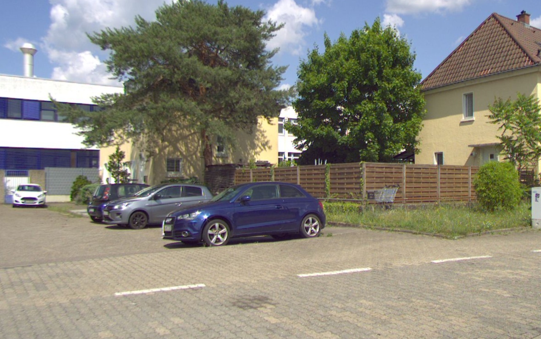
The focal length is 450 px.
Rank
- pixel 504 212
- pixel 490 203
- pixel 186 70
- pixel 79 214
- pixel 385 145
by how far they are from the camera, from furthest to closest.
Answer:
pixel 385 145
pixel 79 214
pixel 186 70
pixel 490 203
pixel 504 212

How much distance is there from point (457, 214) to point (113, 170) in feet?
67.6

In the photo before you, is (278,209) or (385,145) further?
(385,145)

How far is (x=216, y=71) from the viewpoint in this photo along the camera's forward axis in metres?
21.1

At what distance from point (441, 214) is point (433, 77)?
14713 millimetres

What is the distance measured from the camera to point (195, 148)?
27.0m

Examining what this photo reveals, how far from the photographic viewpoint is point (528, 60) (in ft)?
66.5

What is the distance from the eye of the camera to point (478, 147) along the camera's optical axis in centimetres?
2252

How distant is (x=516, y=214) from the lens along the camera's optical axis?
1327 cm

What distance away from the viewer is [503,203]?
14022 millimetres

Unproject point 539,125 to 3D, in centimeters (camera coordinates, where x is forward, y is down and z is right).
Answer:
(1964, -196, 1231)

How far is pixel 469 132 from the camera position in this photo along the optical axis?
23.0 meters

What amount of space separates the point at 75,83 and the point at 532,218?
130 feet

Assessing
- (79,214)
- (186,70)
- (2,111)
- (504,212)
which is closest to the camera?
(504,212)

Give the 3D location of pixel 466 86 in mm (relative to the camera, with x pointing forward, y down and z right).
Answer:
(23193, -4214, 10394)

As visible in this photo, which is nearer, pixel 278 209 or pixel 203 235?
pixel 203 235

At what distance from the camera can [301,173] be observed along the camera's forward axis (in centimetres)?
1786

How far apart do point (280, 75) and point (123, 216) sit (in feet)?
39.6

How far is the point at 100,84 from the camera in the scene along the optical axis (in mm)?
42721

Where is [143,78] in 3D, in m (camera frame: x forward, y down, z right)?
(20.93, -3.91, -5.60)

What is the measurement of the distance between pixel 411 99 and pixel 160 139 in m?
13.9

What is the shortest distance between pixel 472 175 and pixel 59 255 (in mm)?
14800

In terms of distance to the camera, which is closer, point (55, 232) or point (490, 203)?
point (55, 232)
